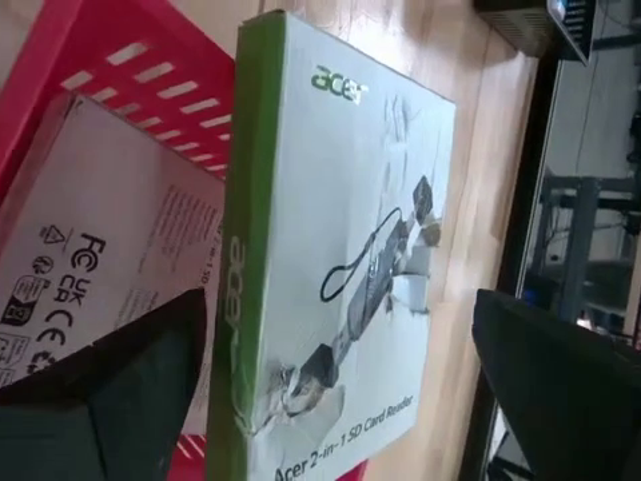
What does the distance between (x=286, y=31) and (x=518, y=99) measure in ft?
1.334

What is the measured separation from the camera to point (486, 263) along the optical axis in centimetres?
42.6

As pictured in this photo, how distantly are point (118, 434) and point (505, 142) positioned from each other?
16.49 inches

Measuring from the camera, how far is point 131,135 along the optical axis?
0.109m

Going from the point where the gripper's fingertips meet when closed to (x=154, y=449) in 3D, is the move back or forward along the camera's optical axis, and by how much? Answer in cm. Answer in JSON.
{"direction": "back", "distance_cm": 3.1}

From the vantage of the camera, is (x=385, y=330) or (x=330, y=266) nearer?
(x=330, y=266)

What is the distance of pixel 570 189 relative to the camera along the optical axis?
2.926 metres

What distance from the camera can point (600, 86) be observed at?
3774 millimetres

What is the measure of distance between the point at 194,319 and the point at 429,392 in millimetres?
328

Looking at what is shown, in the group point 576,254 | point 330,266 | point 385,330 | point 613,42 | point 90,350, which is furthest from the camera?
point 613,42

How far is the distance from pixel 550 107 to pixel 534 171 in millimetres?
67

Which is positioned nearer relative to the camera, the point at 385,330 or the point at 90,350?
the point at 90,350

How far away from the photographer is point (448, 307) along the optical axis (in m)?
0.374

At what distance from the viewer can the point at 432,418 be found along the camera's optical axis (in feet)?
1.289

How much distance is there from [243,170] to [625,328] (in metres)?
3.042

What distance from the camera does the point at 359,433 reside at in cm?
12.4

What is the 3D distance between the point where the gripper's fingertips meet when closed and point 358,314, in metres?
0.005

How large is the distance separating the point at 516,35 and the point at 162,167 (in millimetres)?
343

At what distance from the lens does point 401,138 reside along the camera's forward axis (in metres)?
0.119

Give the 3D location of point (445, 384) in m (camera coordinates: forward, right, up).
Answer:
(0.404, 0.115, -0.132)

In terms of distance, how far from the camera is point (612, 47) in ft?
10.056

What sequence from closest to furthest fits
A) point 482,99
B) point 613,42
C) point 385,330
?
point 385,330, point 482,99, point 613,42

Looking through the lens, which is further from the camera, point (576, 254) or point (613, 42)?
point (613, 42)

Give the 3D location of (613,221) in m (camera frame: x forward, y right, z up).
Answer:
(2.827, 1.882, 0.125)

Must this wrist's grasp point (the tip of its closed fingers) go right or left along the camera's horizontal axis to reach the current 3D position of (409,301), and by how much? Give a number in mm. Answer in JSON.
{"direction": "right", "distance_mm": 20}

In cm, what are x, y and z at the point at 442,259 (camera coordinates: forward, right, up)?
(34.7, 9.6, -1.5)

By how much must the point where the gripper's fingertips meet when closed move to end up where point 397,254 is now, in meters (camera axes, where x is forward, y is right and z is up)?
(0.016, 0.014, 0.014)
